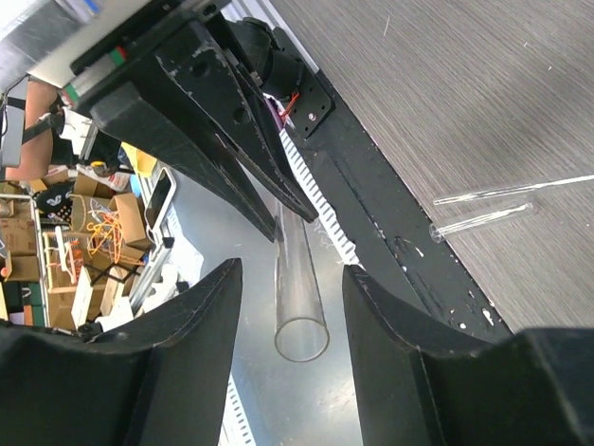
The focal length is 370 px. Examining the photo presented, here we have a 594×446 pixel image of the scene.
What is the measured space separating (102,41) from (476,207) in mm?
351

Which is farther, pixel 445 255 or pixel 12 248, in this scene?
pixel 12 248

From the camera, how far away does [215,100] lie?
6.22 inches

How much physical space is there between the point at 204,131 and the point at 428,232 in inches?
11.86

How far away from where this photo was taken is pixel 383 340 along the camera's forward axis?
0.073m

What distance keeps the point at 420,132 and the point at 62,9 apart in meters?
0.387

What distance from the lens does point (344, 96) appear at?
19.72 inches

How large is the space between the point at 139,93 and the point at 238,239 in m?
0.532

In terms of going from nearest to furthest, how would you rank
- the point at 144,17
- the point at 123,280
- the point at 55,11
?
the point at 55,11
the point at 144,17
the point at 123,280

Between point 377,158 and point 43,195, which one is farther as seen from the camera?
point 43,195

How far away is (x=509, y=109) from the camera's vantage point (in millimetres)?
354

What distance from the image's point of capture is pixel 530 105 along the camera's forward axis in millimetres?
341

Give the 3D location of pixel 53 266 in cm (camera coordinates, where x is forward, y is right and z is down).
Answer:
(318.6, -210.7, 37.3)

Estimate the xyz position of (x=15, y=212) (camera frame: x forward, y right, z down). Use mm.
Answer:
(3798, -2907, -113)

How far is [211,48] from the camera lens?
5.54 inches

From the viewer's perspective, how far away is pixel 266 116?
0.220 m

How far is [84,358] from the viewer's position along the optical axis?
0.044 m

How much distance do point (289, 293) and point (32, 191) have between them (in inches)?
163.78

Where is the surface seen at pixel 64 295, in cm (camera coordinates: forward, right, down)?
(313.9, -197.8, 61.8)

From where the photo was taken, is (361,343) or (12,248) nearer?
(361,343)

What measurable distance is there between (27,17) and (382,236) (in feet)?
1.335

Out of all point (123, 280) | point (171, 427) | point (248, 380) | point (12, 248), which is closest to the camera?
point (171, 427)

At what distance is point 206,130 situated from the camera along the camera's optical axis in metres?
0.188
